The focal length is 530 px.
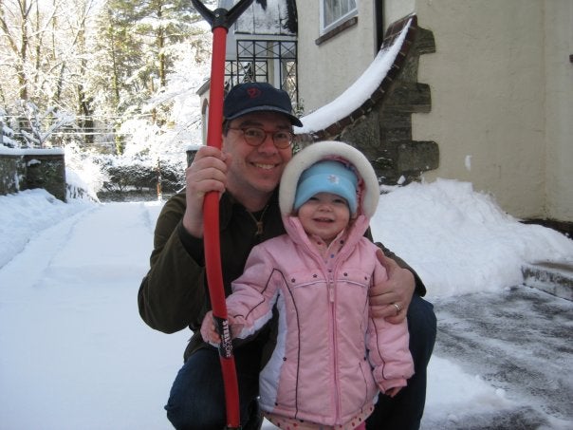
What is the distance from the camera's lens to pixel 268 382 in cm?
149

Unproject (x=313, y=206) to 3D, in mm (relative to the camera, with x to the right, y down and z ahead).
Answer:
(81, -26, 1582)

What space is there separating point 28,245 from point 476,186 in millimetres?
4244

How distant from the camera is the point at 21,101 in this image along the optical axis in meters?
15.8

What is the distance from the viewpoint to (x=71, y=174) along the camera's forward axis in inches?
495

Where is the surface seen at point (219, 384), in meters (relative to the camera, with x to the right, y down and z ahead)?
(-0.19, 0.48, 1.47)

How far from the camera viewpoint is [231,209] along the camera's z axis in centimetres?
164

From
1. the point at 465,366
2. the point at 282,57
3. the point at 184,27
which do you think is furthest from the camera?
the point at 184,27

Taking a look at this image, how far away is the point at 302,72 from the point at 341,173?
6607mm

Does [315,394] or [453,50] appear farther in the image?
[453,50]

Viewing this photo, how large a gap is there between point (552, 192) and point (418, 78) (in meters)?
1.58

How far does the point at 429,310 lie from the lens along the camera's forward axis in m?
1.65

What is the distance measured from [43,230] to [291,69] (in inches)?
186

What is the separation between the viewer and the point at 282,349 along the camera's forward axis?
1485 millimetres

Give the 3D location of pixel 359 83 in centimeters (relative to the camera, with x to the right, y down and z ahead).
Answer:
(65, -119, 473)

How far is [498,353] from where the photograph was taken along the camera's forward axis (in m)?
2.56

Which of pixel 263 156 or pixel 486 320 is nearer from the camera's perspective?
pixel 263 156

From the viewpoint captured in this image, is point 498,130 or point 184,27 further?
point 184,27

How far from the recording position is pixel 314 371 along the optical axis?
1444mm

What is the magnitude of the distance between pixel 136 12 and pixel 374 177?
64.8 feet

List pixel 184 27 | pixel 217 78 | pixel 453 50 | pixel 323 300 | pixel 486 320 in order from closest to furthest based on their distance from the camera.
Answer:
pixel 217 78, pixel 323 300, pixel 486 320, pixel 453 50, pixel 184 27

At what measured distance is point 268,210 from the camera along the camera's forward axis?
1721 millimetres

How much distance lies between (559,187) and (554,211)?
8.4 inches
